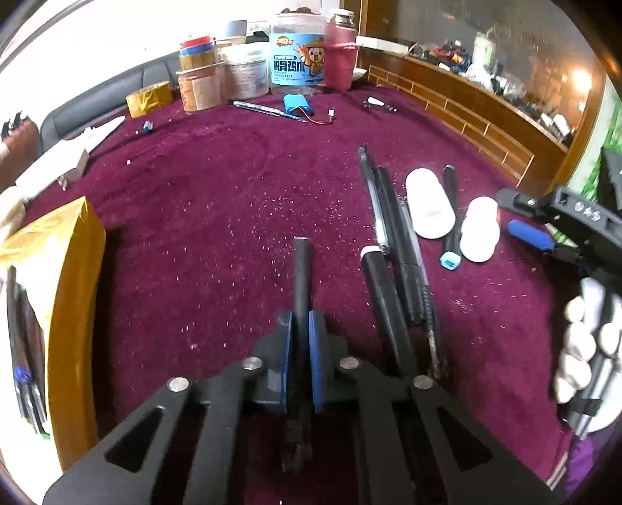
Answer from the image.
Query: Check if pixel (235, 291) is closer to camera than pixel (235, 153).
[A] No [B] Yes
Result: [B] Yes
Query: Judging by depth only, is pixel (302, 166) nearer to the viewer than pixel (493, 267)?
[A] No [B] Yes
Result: [A] No
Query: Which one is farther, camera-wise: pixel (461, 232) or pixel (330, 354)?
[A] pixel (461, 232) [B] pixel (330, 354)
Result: [A] pixel (461, 232)
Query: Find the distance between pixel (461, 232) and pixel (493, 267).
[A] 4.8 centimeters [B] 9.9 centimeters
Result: [A] 4.8 centimeters
